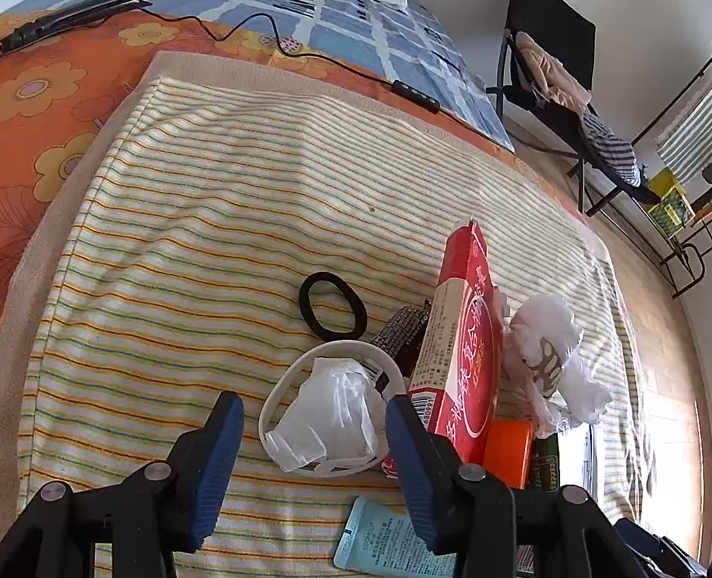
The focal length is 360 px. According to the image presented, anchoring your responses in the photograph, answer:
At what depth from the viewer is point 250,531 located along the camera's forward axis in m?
0.125

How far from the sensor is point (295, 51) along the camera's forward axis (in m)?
0.367

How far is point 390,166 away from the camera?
11.10 inches

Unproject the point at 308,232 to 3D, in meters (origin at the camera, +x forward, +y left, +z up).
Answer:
(0.211, 0.027, 0.033)

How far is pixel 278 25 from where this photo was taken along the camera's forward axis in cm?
45.7

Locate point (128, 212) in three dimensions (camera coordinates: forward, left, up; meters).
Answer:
(0.169, 0.123, 0.044)

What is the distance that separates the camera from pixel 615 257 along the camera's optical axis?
4.854ft

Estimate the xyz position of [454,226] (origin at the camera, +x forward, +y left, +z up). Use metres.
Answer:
(0.282, -0.079, 0.050)

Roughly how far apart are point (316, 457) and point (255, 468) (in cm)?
3.4

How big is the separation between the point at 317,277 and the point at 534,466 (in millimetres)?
173

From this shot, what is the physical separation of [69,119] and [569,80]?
146.3 centimetres

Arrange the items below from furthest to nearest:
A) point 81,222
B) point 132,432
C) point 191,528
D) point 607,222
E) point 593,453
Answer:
point 607,222 → point 593,453 → point 81,222 → point 132,432 → point 191,528

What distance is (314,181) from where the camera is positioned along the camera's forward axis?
231 millimetres

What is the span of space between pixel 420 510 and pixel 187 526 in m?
0.051

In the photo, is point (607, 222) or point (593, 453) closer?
point (593, 453)

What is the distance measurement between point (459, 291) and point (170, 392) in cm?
14.1

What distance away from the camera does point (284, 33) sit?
1.461 feet

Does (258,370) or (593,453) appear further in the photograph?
(593,453)

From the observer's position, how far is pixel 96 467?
0.106 meters

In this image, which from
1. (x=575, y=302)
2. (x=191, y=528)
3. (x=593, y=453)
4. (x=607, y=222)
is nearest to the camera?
(x=191, y=528)

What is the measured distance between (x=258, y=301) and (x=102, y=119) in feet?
0.651

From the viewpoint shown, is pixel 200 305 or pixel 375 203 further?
pixel 375 203

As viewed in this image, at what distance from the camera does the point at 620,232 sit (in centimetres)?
173.2
